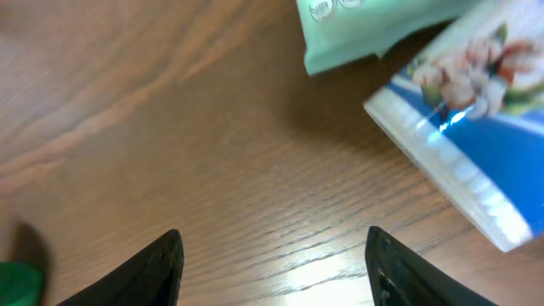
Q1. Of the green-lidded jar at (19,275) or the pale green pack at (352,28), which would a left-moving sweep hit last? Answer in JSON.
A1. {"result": "the green-lidded jar"}

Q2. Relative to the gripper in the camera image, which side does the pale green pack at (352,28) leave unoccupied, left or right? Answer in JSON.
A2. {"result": "left"}

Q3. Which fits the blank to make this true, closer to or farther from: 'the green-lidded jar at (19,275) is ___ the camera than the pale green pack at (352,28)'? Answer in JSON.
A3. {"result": "farther from"}

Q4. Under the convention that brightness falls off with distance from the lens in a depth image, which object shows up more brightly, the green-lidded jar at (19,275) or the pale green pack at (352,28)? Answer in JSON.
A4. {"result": "the pale green pack"}

